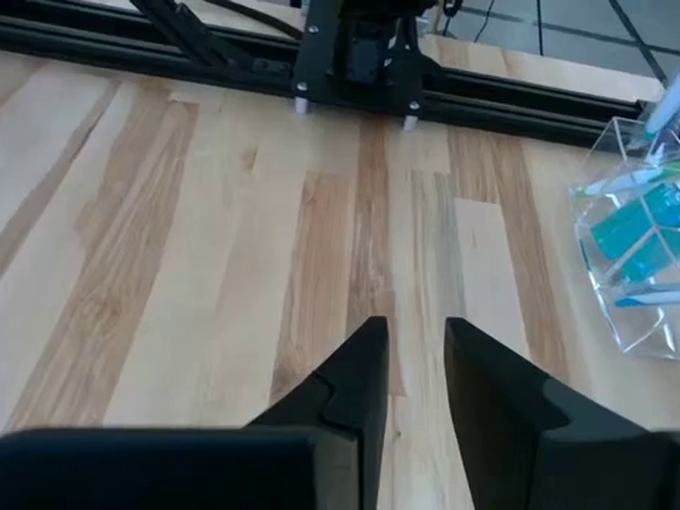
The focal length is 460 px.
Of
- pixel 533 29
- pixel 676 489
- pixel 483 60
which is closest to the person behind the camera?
pixel 676 489

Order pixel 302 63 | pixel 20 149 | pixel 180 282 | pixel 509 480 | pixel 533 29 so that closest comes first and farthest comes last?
pixel 509 480, pixel 180 282, pixel 20 149, pixel 302 63, pixel 533 29

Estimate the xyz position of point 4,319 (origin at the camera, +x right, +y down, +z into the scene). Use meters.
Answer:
(-0.201, 0.039, 0.289)

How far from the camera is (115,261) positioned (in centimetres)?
32.3

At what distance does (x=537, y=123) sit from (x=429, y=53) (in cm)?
16.2

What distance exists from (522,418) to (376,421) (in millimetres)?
25

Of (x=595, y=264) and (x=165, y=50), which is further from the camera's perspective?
(x=165, y=50)

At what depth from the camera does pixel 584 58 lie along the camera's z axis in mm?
2461

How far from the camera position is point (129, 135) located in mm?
397

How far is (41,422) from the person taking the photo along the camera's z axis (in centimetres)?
25.8

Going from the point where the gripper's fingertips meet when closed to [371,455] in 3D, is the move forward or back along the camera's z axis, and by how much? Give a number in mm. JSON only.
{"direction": "back", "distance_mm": 35}

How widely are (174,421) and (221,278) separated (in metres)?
0.099

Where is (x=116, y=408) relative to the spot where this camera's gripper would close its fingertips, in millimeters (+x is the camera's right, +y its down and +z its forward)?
(-143, 67, 158)

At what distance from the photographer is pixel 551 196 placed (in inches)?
16.66

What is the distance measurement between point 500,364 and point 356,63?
0.400m

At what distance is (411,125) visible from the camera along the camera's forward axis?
1.471 feet

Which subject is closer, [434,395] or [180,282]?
[434,395]

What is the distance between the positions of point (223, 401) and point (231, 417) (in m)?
0.011

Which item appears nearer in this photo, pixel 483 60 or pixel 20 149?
pixel 20 149

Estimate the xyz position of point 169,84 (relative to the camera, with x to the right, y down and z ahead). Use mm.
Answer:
(-160, -161, 445)

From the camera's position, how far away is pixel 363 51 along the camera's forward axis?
0.416 m

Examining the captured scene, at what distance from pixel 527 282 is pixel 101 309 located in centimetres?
30.5

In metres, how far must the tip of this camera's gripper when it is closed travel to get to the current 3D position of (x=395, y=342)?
0.207

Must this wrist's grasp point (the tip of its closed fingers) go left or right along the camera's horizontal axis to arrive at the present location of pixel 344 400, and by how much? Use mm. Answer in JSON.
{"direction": "left", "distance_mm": 18}

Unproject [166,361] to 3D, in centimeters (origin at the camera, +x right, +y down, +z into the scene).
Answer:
(-10.4, 6.5, 28.5)

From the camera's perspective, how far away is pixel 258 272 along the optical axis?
33.1 cm

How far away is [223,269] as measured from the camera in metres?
0.329
